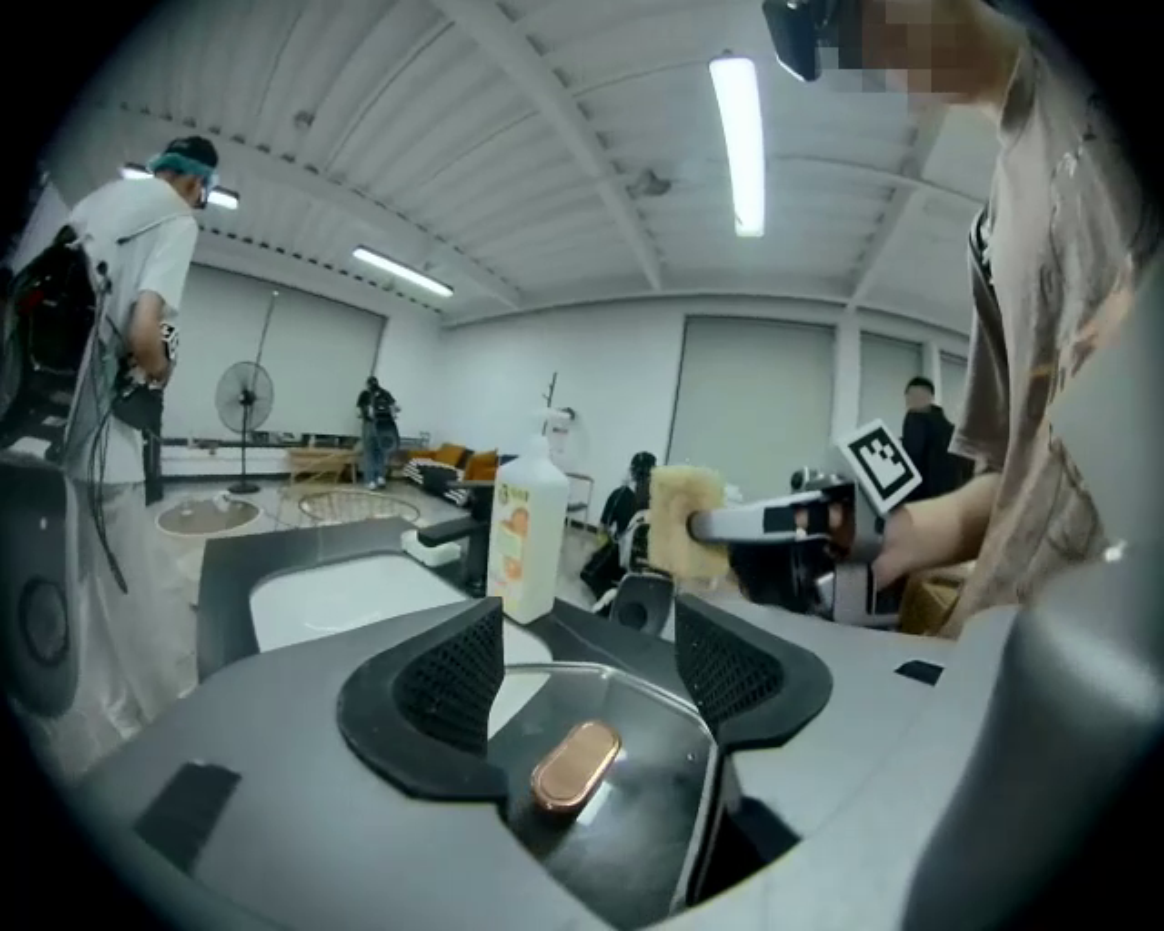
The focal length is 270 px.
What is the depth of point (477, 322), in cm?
405.4
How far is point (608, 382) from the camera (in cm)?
315.3
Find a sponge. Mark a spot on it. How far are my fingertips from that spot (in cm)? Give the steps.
Where the fingertips would meet: at (611, 587), depth ≈ 11.0 cm
Sponge: at (681, 490), depth ≈ 21.5 cm
Forward = object depth − fingertip depth = 21.5 − 11.0 = 10.5 cm
Right of the fingertips ≈ 6.3 cm
Down from the fingertips ≈ -3.0 cm
Total distance = √(forward² + right² + down²) = √(10.5² + 6.3² + (-3.0)²) = 12.6 cm
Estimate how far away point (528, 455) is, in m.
0.37
